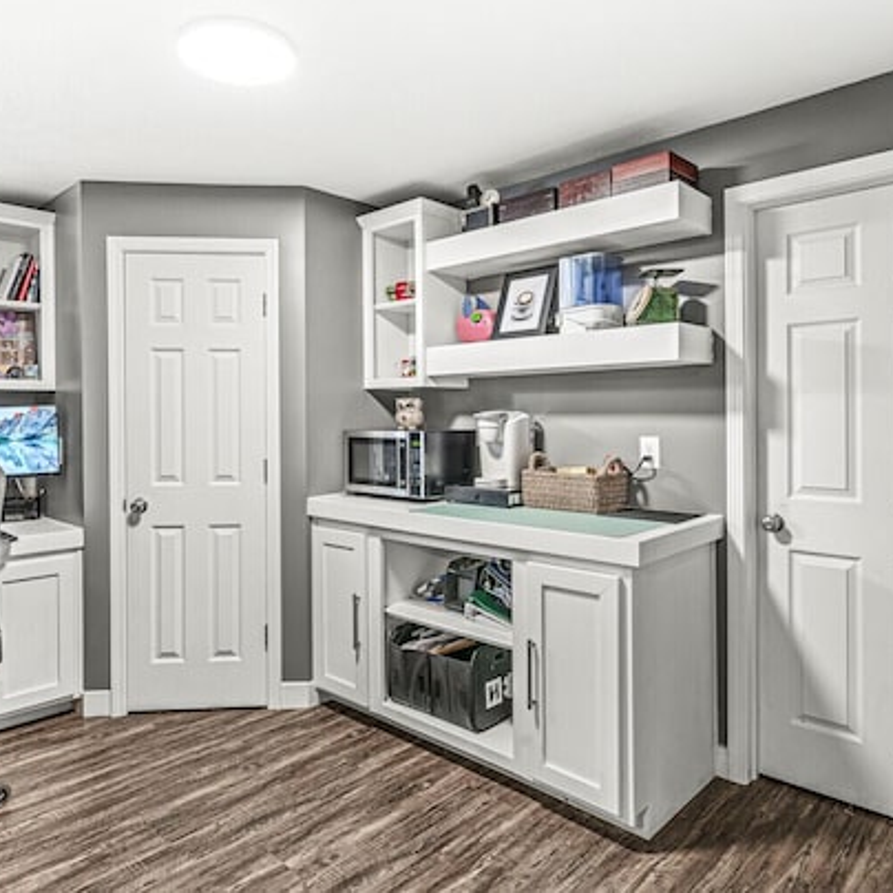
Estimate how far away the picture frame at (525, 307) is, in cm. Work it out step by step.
Edge pixels: (526, 271), (526, 335)
True size ≈ 26.2 cm
Size in the image = 335 − 271 = 64 px
Focal length ≈ 780 px
Distance = focal length × true size ÷ size in the image = 780 × 26.2 ÷ 64 = 319.3 cm
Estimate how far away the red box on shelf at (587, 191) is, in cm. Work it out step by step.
Edge pixels: (556, 196), (611, 182)
True size ≈ 20.4 cm
Size in the image = √((611 − 556)² + (196 − 182)²) = 57 px
Distance = focal length × true size ÷ size in the image = 780 × 20.4 ÷ 57 = 279.2 cm
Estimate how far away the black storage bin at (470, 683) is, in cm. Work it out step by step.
Edge pixels: (473, 643), (473, 732)
True size ≈ 32.5 cm
Size in the image = 732 − 643 = 89 px
Distance = focal length × true size ÷ size in the image = 780 × 32.5 ÷ 89 = 284.8 cm
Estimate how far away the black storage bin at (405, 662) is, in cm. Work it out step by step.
Edge pixels: (408, 623), (408, 707)
True size ≈ 32.3 cm
Size in the image = 707 − 623 = 84 px
Distance = focal length × true size ÷ size in the image = 780 × 32.3 ÷ 84 = 299.9 cm
